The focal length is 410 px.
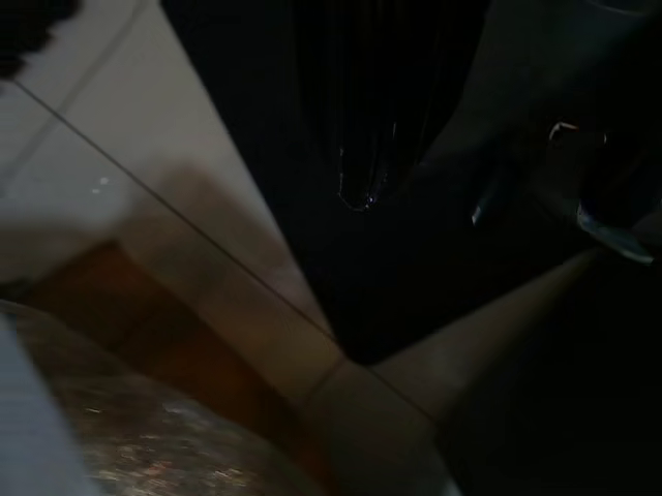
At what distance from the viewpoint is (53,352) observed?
10.92 inches

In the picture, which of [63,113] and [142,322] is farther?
[63,113]

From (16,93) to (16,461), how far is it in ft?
1.788

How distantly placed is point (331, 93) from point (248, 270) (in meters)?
0.581

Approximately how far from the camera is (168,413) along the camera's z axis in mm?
315

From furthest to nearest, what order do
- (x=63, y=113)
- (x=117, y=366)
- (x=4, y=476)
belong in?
(x=63, y=113), (x=117, y=366), (x=4, y=476)

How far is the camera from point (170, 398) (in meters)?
0.327

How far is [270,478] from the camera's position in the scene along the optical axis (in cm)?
32.9

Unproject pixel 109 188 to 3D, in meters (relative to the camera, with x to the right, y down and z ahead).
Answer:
(-0.328, -0.095, 0.597)

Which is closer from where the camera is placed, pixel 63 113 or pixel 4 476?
pixel 4 476

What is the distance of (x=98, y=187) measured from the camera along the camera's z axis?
0.595 m

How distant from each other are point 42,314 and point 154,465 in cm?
14.0

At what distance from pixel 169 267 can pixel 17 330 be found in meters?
0.374

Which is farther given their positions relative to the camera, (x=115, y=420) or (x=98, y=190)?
(x=98, y=190)

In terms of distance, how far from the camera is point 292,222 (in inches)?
24.83

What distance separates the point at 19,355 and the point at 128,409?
0.085 meters

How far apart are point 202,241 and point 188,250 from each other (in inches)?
0.98

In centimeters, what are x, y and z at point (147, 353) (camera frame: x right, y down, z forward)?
(-17.1, 9.4, 37.6)

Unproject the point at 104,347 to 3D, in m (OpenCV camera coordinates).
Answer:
(-0.193, 0.081, 0.343)

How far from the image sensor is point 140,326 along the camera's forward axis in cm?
39.2

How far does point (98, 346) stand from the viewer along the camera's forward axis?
1.056 feet

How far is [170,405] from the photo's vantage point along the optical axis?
0.322m

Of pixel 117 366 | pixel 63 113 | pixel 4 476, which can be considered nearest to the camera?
pixel 4 476
